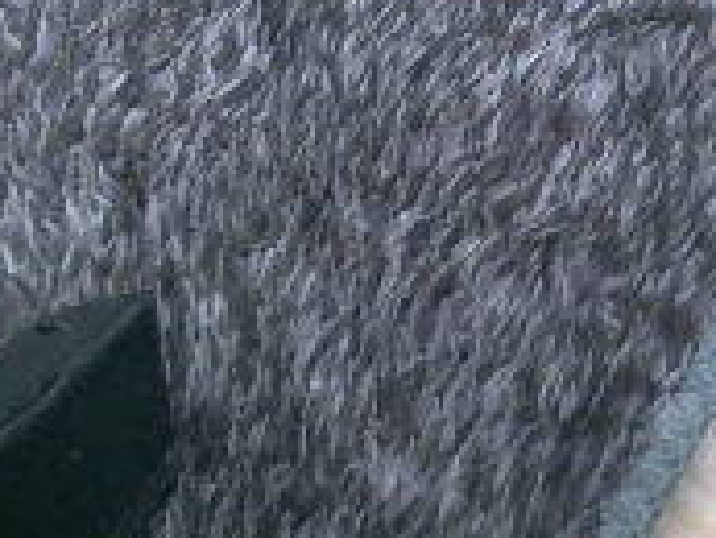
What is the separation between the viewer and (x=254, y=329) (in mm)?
108

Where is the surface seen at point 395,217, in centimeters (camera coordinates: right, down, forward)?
(0.5, -0.6, 11.2)

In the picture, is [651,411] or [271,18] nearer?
[651,411]

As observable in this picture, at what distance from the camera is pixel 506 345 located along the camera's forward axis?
103 millimetres

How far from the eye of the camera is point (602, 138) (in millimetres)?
111

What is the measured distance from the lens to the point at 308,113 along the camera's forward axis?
0.391 feet

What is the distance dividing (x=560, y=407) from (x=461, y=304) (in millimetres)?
17

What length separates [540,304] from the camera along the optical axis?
0.343 feet

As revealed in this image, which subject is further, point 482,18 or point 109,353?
point 482,18

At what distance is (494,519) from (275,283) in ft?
0.124

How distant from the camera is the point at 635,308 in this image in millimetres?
103

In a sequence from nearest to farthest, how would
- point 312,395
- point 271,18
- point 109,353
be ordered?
point 109,353, point 312,395, point 271,18

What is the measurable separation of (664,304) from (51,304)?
2.67 inches

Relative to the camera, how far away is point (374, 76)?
12.0 centimetres

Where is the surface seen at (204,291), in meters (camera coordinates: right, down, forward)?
(-0.018, 0.003, 0.111)

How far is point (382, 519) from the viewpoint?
0.098 meters

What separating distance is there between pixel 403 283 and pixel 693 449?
0.126 feet

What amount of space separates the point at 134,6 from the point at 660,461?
0.093m

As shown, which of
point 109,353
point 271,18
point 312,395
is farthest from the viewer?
point 271,18

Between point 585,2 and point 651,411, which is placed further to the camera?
point 585,2

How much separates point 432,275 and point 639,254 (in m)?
0.025

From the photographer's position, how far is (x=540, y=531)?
9.5 centimetres

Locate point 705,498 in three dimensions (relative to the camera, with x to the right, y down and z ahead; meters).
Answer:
(0.038, 0.025, 0.093)
